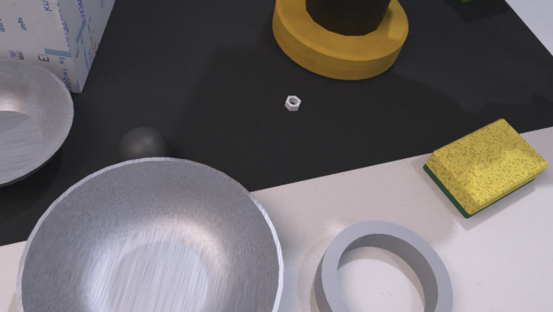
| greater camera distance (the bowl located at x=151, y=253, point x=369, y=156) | point x=369, y=156 |
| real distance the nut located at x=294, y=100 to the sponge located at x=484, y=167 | 18.0 cm |
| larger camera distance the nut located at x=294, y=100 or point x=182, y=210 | the nut located at x=294, y=100 |
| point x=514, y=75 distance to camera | 55.0 cm |
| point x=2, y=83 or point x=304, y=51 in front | point x=2, y=83 |
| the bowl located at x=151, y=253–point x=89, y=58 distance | 20.3 cm |
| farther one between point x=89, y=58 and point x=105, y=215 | point x=89, y=58 |
